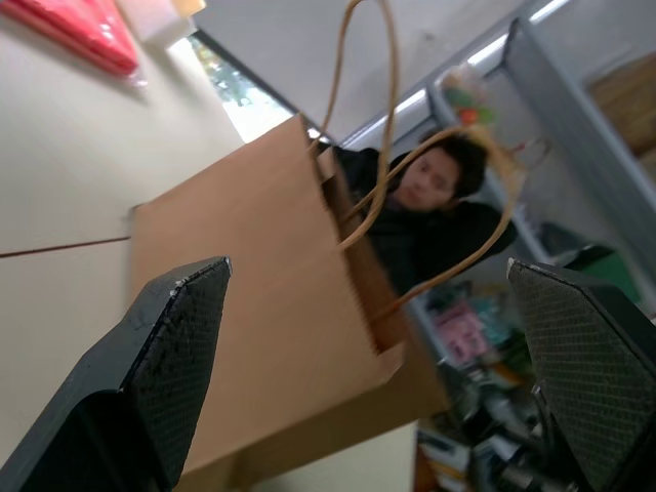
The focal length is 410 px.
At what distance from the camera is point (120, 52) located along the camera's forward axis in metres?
0.416

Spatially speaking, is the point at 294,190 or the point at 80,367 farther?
the point at 294,190

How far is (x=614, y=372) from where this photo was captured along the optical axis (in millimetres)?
65

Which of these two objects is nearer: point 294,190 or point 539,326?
point 539,326

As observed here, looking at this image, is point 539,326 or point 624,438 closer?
point 624,438

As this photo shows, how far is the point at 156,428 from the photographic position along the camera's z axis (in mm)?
63

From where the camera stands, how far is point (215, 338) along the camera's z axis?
0.305ft

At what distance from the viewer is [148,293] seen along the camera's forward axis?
0.073 m

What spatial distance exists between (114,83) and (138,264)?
240mm

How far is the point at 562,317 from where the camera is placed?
0.079 metres

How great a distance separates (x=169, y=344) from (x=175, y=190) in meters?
0.278

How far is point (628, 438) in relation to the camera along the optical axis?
63 mm

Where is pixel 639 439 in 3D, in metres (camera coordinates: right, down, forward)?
(0.048, 0.030, 0.062)

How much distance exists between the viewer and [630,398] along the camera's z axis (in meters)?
0.062

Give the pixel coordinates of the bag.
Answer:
(267,308)

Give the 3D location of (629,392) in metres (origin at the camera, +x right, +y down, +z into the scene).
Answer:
(0.047, 0.022, 0.062)

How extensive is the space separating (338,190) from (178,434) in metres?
0.197

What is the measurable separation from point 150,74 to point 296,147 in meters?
0.358
